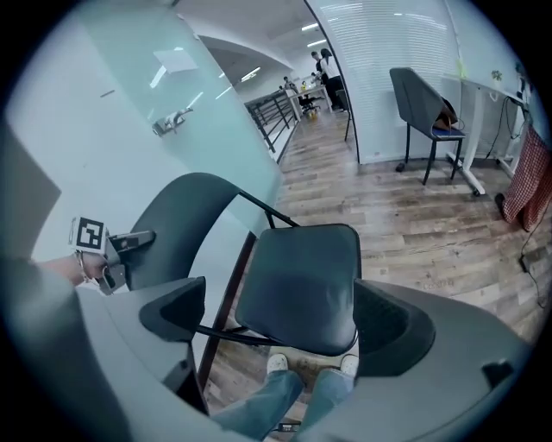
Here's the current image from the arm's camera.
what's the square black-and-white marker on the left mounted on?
It's on the gripper device held in the person's hand.
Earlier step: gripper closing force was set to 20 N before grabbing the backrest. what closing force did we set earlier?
20 N
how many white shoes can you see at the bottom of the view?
Two shoes
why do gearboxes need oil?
Oil cuts friction and wear between the gear teeth and helps carry heat away.
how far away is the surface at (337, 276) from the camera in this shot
The surface at (337, 276) sits about 33.4 cm away.
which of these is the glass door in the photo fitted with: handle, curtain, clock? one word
Handle
